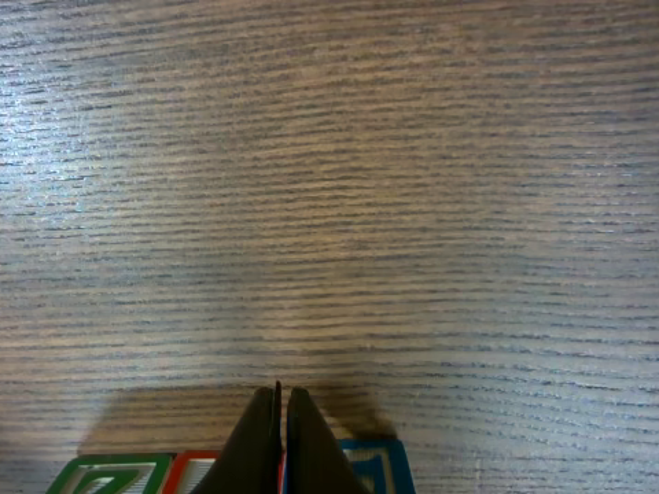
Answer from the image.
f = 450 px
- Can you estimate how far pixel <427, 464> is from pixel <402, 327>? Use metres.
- 0.039 m
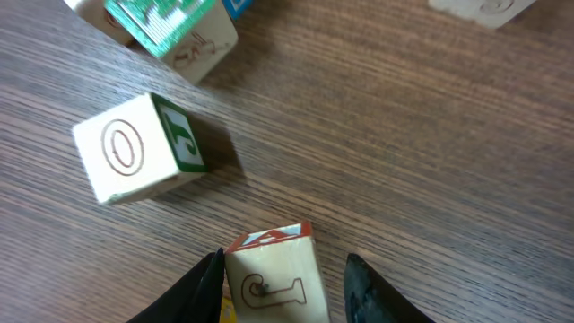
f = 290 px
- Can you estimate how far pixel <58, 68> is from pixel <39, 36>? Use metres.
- 0.018 m
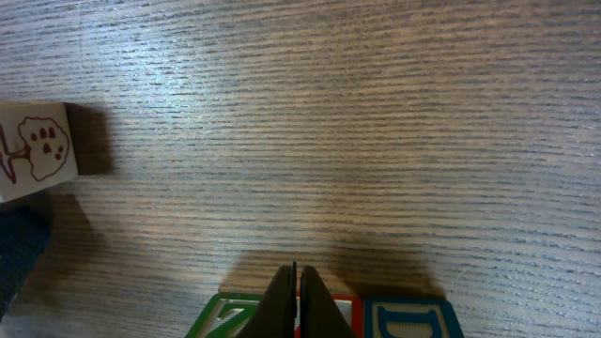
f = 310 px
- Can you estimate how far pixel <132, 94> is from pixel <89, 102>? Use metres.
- 0.019 m
